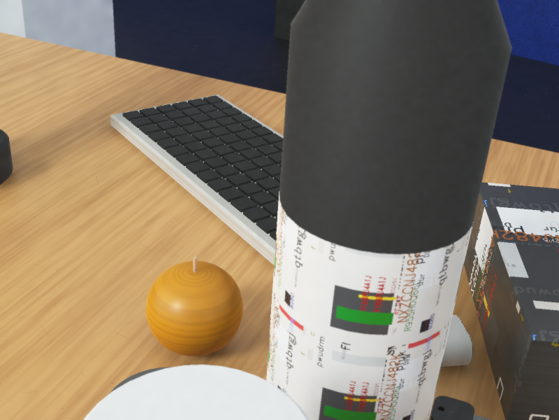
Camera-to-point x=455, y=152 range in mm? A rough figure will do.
279 millimeters

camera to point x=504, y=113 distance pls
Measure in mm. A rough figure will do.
2749 millimeters

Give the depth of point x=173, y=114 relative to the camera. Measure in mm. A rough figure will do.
756 millimeters

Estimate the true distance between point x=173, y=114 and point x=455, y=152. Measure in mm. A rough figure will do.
514 millimeters

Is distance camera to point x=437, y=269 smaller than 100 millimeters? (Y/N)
N

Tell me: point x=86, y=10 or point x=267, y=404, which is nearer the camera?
point x=267, y=404

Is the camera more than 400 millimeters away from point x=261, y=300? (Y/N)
Y

